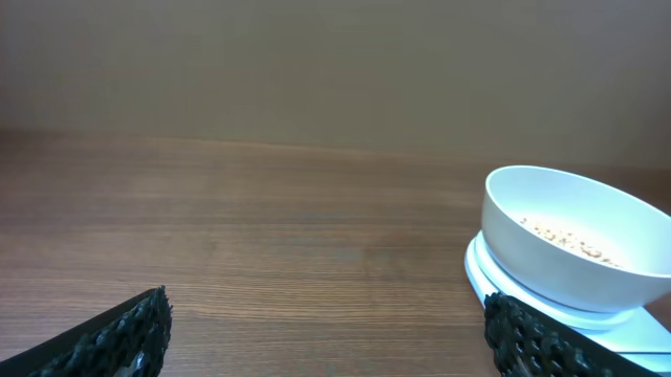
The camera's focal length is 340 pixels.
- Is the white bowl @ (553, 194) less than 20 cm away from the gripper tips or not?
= nope
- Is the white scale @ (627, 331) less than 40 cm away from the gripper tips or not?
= yep
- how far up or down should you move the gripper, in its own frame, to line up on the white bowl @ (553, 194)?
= down by 9.7 cm
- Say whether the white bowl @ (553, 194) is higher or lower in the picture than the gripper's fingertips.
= higher
